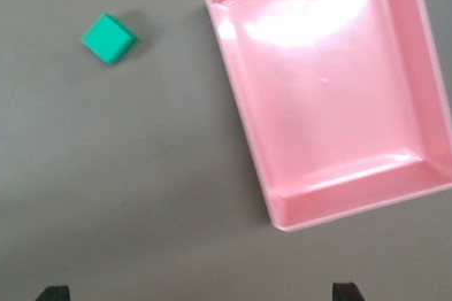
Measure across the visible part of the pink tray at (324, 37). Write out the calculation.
Real size ≈ 26.7 cm
Edges: (238, 107), (435, 52)
Size in the image = √((435 − 238)² + (107 − 52)²) = 205 px
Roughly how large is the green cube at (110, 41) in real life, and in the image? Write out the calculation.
Real size ≈ 5.4 cm
Edges: (93, 25), (124, 53)
Size in the image = √((124 − 93)² + (53 − 25)²) = 42 px
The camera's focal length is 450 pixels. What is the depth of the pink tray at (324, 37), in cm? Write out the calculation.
Depth = focal length × real size / size in the image = 450 × 26.7 / 205 = 58.6 cm
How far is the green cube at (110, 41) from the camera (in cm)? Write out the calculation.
Depth = focal length × real size / size in the image = 450 × 5.4 / 42 = 57.9 cm
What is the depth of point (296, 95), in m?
0.639
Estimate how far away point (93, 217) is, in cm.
68.7
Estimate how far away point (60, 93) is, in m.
0.659
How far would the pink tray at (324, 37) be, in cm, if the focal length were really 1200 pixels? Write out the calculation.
Depth = focal length × real size / size in the image = 1200 × 26.7 / 205 = 156.3 cm
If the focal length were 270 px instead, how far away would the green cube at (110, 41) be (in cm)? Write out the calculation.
Depth = focal length × real size / size in the image = 270 × 5.4 / 42 = 34.7 cm
